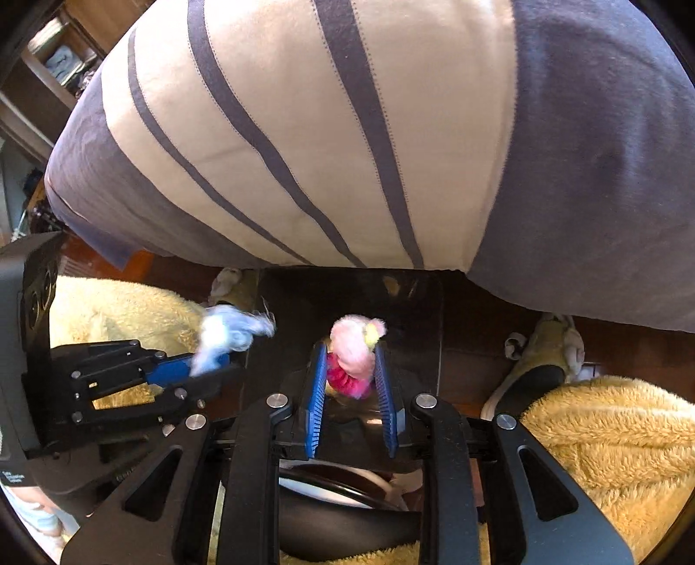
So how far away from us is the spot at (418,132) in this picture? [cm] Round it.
7
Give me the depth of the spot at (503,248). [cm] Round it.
13
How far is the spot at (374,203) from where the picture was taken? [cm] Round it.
12
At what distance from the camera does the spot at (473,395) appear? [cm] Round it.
39
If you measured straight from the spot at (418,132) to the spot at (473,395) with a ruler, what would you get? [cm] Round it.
43
